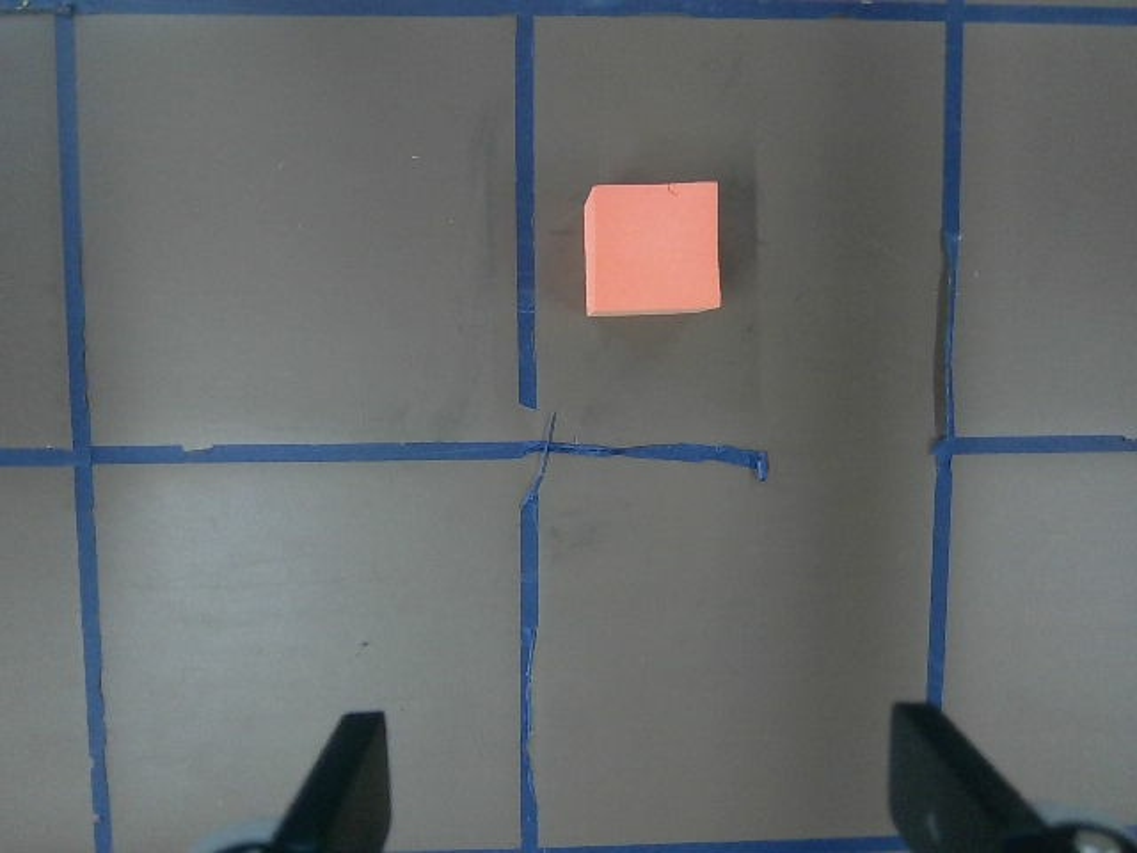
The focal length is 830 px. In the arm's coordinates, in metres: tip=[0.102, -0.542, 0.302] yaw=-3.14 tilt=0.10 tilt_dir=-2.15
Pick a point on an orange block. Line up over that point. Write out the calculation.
Orange block: at (649, 231)
Going straight down, the gripper lands at: (570, 518)
Gap right in the picture ≈ 0.038 m
Gap up in the picture ≈ 0.147 m
Picture right, in the arm's axes = (cos(yaw), sin(yaw)) = (cos(-3.14), sin(-3.14)) = (-1.000, -0.002)
Picture up, in the arm's axes = (-sin(yaw), cos(yaw)) = (0.002, -1.000)
Move = gap right × picture right + gap up × picture up = 0.038 × (-1.000, -0.002) + 0.147 × (0.002, -1.000) = (-0.038, -0.147) m
New position = tip + move = (0.102, -0.542) + (-0.038, -0.147) = (0.064, -0.689) m
Length of the move = √((-0.038)² + (-0.147)²) = 0.152 m
Lined up before the move (within 0.02 m)? 0.152 ≥ 0.02, so no
